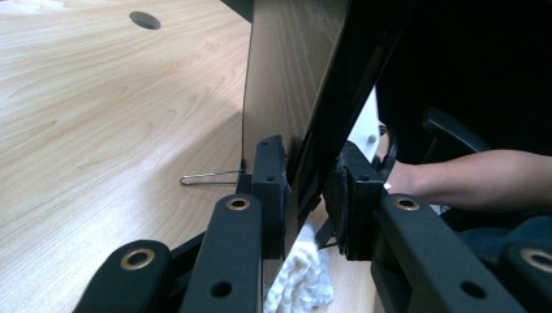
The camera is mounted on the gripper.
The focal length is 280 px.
I want to know how far pixel x=39, y=132 is from the camera.
Answer:
27.7 cm
Please tell me the depth of pixel x=94, y=140 as seen from the camera.
Answer:
29.9 cm
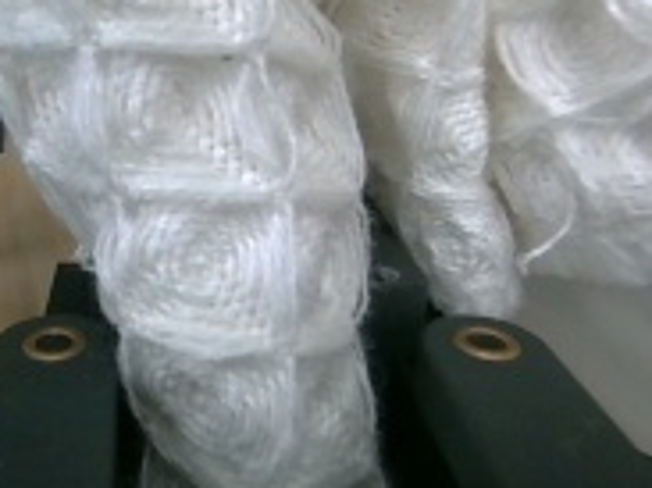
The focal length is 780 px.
I want to know how far the bunched white knitted cloth at x=265, y=112 is from the camera.
Answer:
6.8 cm
Please tell me the depth of pixel x=276, y=94 as seen from the camera.
Answer:
6.9 cm
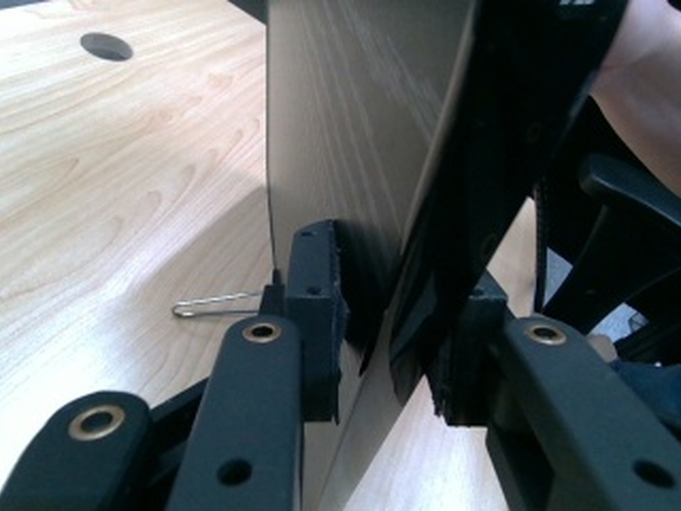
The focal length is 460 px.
I want to know how far the thin metal pin at x=218, y=305 is from the camera.
Answer:
32.7 cm
Please tell me the depth of the board at x=356, y=128 as seen from the camera.
Answer:
9.5 cm
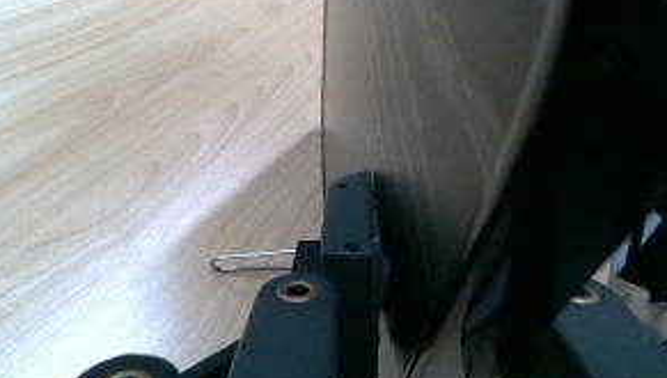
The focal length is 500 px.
I want to know how far the wooden table at x=53, y=152 is from the camera.
Answer:
32.5 cm
Please tell me the depth of pixel x=429, y=218 as seen from the camera.
Answer:
7.2 cm
